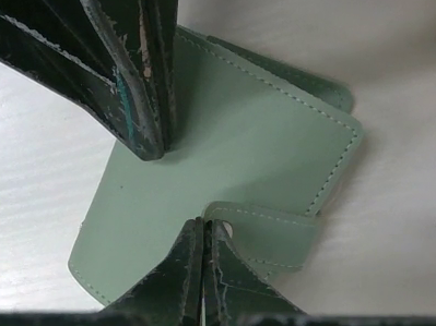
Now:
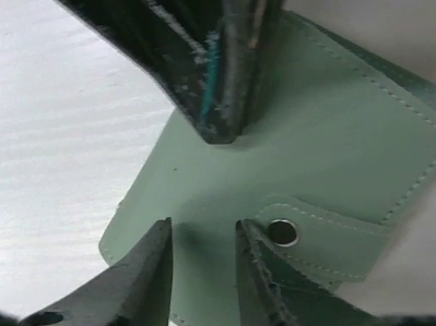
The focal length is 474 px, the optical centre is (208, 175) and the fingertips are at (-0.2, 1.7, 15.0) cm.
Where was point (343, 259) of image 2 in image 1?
[280, 251]
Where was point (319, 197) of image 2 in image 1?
[249, 197]
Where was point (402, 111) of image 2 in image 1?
[308, 112]
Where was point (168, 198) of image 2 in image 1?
[121, 214]
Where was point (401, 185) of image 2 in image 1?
[319, 179]
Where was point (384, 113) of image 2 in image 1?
[293, 117]
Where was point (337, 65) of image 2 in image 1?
[246, 79]
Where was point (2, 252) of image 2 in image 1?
out of view
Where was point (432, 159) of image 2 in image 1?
[341, 152]
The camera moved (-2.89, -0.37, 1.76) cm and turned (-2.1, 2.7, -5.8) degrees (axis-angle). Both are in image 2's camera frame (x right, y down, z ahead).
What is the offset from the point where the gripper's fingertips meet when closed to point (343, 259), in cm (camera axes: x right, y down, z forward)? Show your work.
Match in image 1: (280, 251)
Lens distortion: small
With the camera's turn undone = (280, 251) rotated by (2.1, -2.7, 5.8) degrees = (250, 239)
Parallax in x = 250 − 343 = -93 px
Pixels from centre = 250 − 208 = 42 px
Depth = (focal length × move right − pixels from centre × move ahead) / parallax = (474 × (-2.89) − 42 × 1.76) / (-93) = (-1369.86 − 73.92) / (-93) = -1443.78 / (-93) = 15.5 cm
Right of the camera = (x − centre x) × depth / focal length = (343 − 208) × 15.5 / 474 = 4.4 cm
Down from the camera = (y − centre y) × depth / focal length = (259 − 175) × 15.5 / 474 = 2.7 cm
Offset = (right, down, depth) − fingertips = (4.4, 2.7, 15.5) − (-0.2, 1.7, 15.0) = (4.6, 1.0, 0.5) cm
Between the fingers? maybe
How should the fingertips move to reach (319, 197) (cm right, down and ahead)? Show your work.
Match in image 1: (249, 197)
Lens distortion: small
With the camera's turn undone = (249, 197) rotated by (2.1, -2.7, 5.8) degrees = (225, 182)
Parallax in x = 225 − 319 = -94 px
Pixels from centre = 225 − 208 = 17 px
Depth = (focal length × move right − pixels from centre × move ahead) / parallax = (474 × (-2.89) − 17 × 1.76) / (-94) = (-1369.86 − 29.92) / (-94) = -1399.78 / (-94) = 14.9 cm
Right of the camera = (x − centre x) × depth / focal length = (319 − 208) × 14.9 / 474 = 3.5 cm
Down from the camera = (y − centre y) × depth / focal length = (197 − 175) × 14.9 / 474 = 0.7 cm
Offset = (right, down, depth) − fingertips = (3.5, 0.7, 14.9) − (-0.2, 1.7, 15.0) = (3.7, -1.0, -0.1) cm
Between the fingers? maybe
